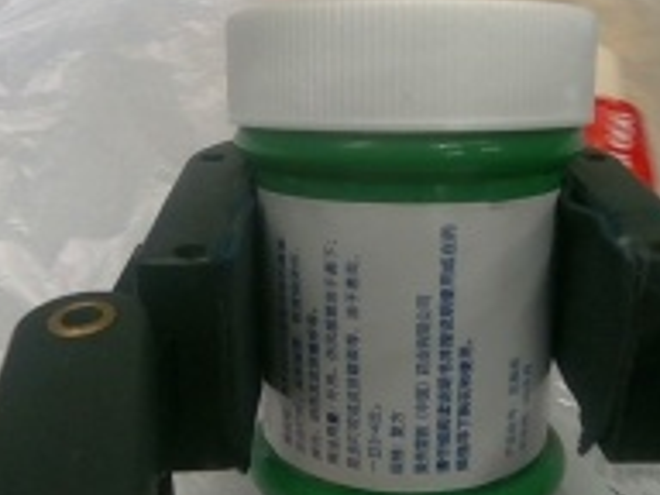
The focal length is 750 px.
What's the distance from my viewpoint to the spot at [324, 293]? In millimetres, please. ~90 millimetres.
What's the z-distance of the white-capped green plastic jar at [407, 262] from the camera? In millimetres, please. ~86 millimetres.
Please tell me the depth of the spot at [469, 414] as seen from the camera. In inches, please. ~3.5 inches.
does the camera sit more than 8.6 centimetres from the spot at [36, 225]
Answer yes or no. Yes.
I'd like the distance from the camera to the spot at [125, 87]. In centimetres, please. ~16.4 centimetres.
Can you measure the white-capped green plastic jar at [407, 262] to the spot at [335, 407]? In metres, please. ~0.021 metres.
